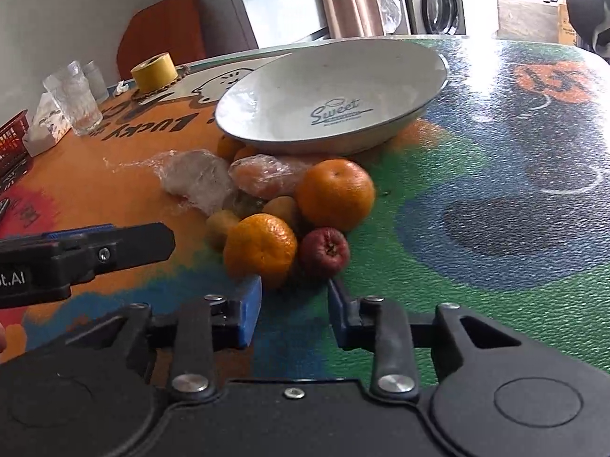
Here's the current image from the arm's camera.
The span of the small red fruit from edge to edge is 1.0 inches.
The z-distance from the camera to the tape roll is 22.4 inches.
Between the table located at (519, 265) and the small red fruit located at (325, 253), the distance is 4.0 inches.
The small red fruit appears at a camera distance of 6.7 inches.
